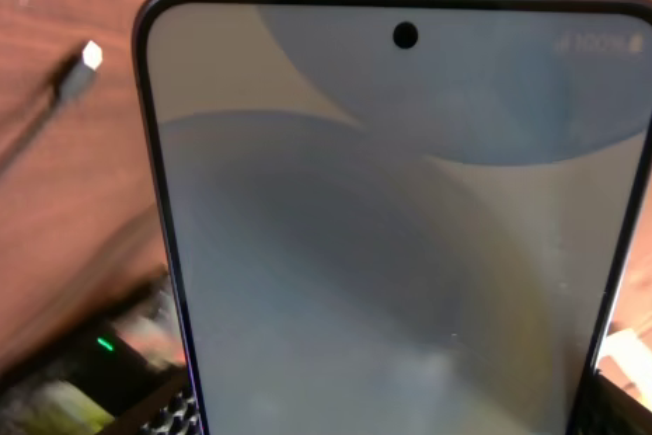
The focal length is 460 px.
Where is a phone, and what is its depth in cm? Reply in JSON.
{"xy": [403, 135], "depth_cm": 6.4}
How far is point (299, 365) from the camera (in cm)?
8.1
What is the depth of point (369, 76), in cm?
6.1
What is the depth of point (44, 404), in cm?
44.0
